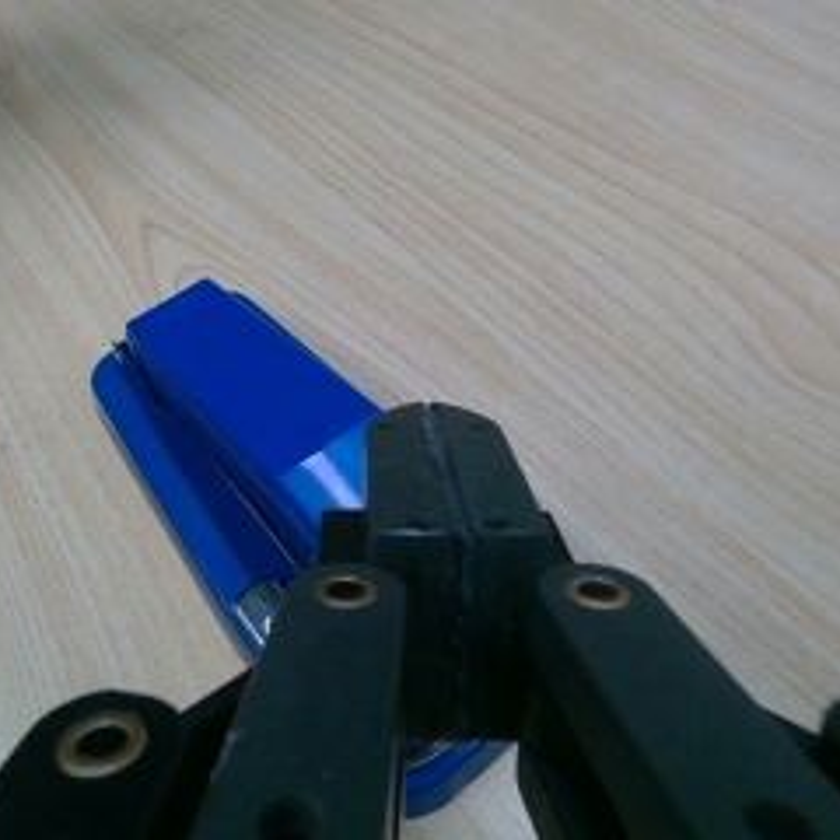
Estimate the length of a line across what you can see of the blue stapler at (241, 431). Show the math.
Physical size ≈ 4.9 cm
Opposite edges: (167, 520), (308, 351)
Apparent size = √((308 − 167)² + (520 − 351)²) = 220 px
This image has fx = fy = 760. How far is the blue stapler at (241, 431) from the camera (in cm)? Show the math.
Distance = focal length × physical size ÷ apparent size = 760 × 4.9 ÷ 220 = 16.9 cm
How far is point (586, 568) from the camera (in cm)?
7.6
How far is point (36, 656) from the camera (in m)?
0.16
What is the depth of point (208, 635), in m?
0.16
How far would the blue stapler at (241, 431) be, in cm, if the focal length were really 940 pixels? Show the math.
Distance = focal length × physical size ÷ apparent size = 940 × 4.9 ÷ 220 = 20.9 cm
